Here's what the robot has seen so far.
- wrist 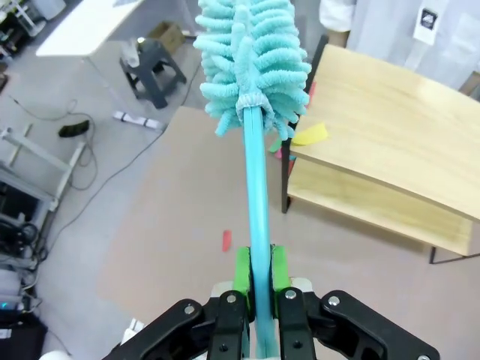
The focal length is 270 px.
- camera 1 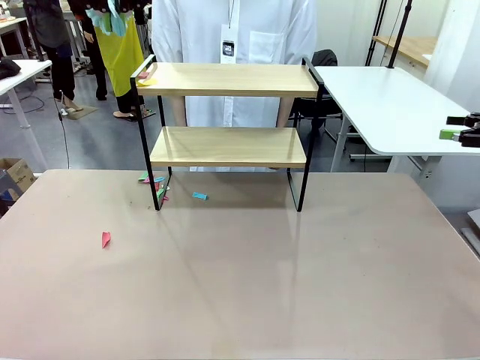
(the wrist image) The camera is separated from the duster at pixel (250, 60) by 0.13 meters.
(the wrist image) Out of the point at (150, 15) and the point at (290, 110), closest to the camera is the point at (290, 110).
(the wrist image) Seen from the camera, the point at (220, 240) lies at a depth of 0.64 meters.
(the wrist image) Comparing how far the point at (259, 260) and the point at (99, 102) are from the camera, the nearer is the point at (259, 260).
